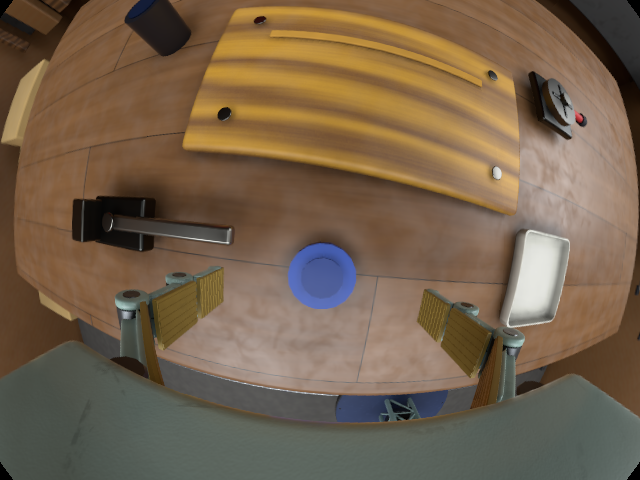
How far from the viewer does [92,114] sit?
218 mm

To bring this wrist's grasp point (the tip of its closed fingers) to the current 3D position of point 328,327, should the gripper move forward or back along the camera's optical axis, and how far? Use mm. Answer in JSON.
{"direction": "forward", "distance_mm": 50}

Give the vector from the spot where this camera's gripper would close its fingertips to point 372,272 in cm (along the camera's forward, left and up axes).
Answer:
(4.3, -5.1, 1.6)

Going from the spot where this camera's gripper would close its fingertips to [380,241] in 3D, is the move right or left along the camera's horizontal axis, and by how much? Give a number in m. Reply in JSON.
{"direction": "right", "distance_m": 0.059}

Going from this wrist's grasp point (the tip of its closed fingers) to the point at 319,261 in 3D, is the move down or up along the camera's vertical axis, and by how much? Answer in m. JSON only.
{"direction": "up", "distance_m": 0.030}

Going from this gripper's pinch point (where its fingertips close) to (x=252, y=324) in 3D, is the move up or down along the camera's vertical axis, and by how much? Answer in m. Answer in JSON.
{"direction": "down", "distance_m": 0.045}

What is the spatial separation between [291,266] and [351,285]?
6.0 cm

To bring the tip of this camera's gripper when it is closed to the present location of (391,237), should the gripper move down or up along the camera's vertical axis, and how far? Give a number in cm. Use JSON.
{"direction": "up", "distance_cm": 5.2}

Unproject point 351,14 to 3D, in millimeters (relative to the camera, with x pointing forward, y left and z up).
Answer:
(190, -38, 275)

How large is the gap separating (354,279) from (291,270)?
2.40 inches

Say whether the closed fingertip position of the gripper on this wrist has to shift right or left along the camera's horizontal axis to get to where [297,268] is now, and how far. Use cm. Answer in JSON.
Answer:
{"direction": "left", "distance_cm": 2.4}

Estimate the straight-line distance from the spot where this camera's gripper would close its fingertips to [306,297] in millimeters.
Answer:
35

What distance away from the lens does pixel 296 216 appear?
233 millimetres

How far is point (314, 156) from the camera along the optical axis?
210mm

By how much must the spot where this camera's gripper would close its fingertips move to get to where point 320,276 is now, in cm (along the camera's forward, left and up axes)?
(2.4, 0.2, 1.5)

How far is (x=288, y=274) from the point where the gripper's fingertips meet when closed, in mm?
46

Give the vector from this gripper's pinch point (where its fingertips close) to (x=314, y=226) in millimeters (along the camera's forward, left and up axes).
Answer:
(39, 8, 63)

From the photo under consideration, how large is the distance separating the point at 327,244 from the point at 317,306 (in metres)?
0.06

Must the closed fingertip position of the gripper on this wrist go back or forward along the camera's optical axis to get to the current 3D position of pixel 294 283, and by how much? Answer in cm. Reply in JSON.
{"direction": "forward", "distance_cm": 2.9}

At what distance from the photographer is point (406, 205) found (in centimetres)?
23.0
